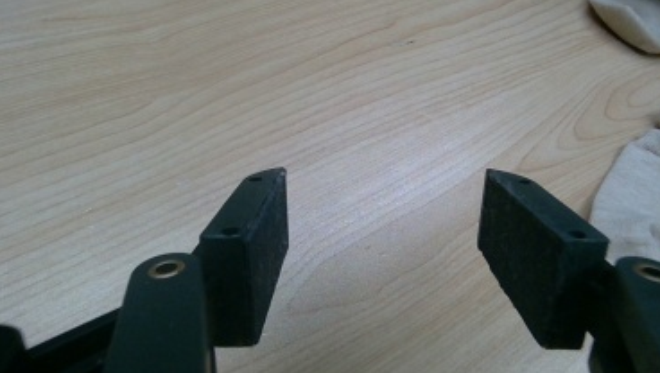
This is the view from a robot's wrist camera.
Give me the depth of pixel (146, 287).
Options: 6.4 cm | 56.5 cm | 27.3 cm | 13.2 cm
6.4 cm
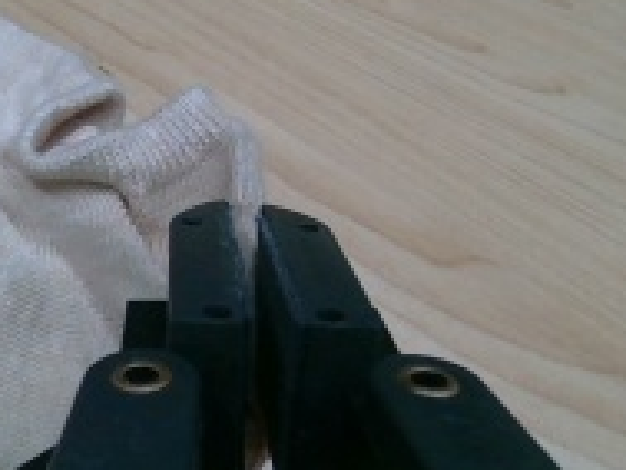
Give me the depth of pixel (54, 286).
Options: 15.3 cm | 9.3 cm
9.3 cm
